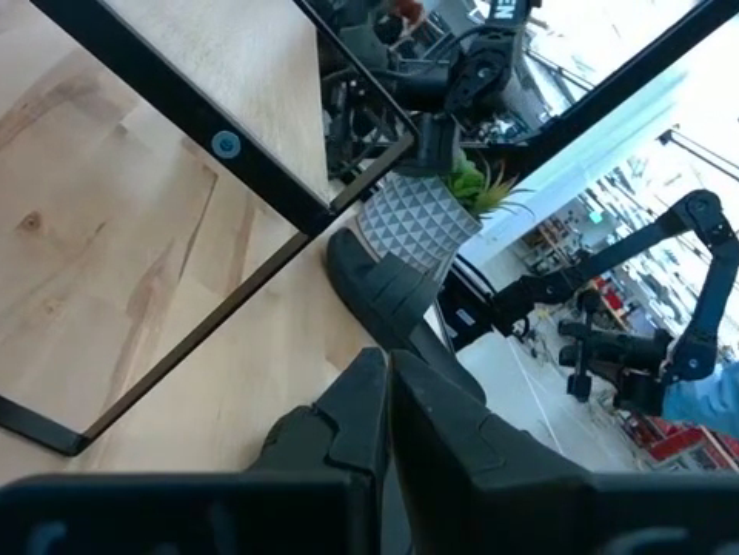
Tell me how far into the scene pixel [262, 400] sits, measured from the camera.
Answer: Approximately 30.3 centimeters.
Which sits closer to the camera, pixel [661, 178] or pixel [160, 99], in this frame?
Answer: Pixel [160, 99].
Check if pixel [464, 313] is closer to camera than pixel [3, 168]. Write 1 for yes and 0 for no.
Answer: 0
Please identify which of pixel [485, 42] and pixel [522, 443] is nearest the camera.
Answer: Pixel [522, 443].
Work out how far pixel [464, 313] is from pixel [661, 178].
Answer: Approximately 332.2 centimeters.
